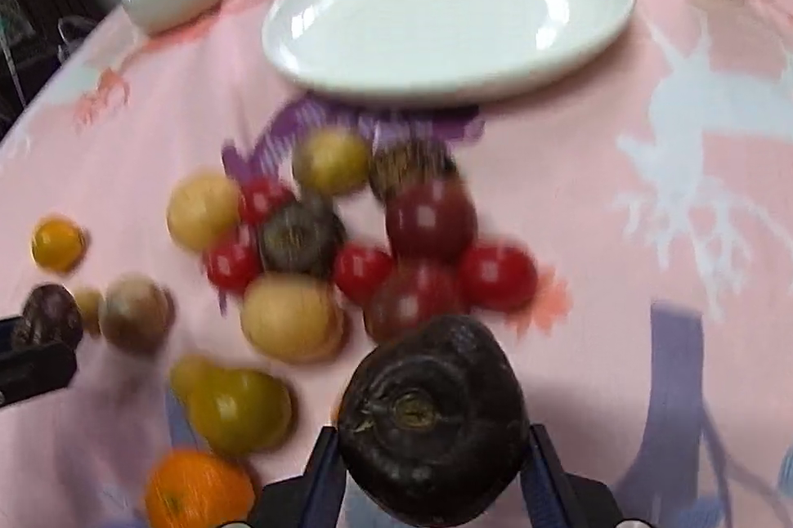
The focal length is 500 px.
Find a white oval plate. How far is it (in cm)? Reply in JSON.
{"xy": [468, 12], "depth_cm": 30.7}
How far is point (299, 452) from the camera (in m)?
0.197
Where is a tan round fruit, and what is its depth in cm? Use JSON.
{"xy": [204, 204], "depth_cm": 23.4}
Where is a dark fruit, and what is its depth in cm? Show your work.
Pixel: (432, 411)
Opposite edges: (392, 343), (478, 515)
Size in pixels = √((478 - 392)² + (515 - 343)²) = 192 px
Actual size ≈ 4.4 cm
Distance from the camera = focal length × actual size / size in pixels = 500 × 4.4 / 192 = 11.5 cm
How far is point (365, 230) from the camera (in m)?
0.240
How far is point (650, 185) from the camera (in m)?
0.223
